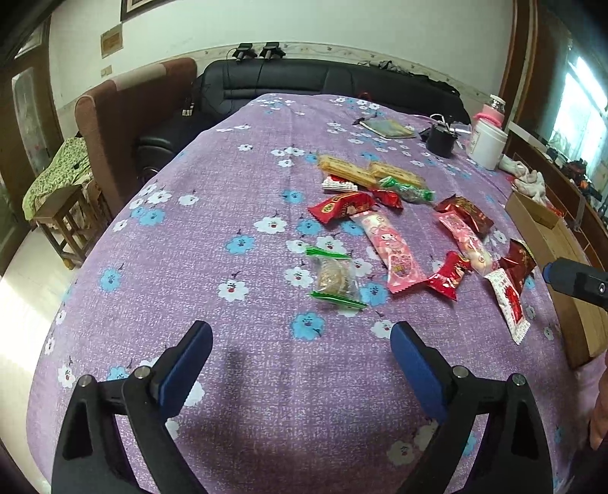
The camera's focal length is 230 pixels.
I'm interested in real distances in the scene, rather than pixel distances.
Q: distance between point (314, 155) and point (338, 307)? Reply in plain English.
The vector from point (314, 155) to point (338, 307) has a length of 224mm.
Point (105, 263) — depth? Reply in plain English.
In camera coordinates, point (105, 263) has a depth of 154mm.
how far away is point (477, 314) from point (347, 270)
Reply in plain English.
Measured in 3D, the distance from point (347, 270) to point (477, 314) is 127mm.
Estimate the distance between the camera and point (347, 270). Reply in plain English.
The z-distance from the camera to point (347, 270) is 166mm.
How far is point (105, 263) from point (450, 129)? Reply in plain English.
From point (105, 263) to point (450, 129) it is 586mm.
